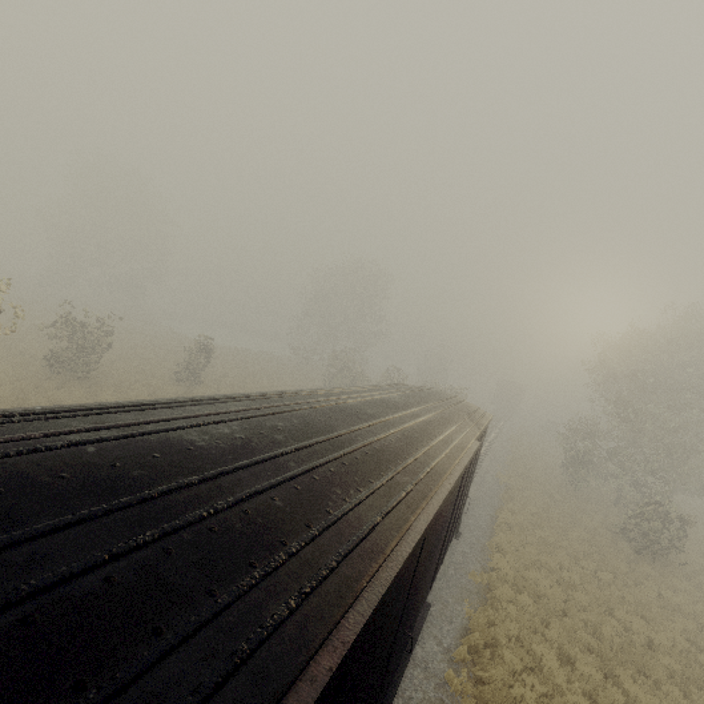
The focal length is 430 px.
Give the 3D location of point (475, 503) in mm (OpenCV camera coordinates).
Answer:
(5934, 7196, 20158)

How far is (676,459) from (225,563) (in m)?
31.2

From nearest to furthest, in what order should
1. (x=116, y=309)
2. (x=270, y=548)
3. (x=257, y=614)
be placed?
1. (x=257, y=614)
2. (x=270, y=548)
3. (x=116, y=309)

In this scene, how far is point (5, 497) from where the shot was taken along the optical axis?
2334 millimetres

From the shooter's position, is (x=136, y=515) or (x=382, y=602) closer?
(x=136, y=515)

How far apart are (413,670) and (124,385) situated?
20.8 m

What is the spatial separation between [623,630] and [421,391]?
10251 millimetres

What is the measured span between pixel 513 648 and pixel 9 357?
2634 cm

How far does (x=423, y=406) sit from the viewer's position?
31.3 feet

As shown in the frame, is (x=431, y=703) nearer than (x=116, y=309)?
Yes

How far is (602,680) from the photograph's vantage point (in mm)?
10496

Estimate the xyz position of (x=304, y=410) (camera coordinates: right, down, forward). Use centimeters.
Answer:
(-65, 82, 608)

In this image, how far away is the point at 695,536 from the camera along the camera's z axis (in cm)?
2549

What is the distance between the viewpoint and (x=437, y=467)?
229 inches

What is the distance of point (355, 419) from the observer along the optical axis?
637 centimetres

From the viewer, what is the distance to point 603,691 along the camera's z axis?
400 inches

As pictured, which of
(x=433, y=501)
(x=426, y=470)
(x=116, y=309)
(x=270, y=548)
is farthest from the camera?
(x=116, y=309)

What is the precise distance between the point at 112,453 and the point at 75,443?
0.25 m

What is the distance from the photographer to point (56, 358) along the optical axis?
21.9 meters

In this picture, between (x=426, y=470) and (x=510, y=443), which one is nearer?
(x=426, y=470)
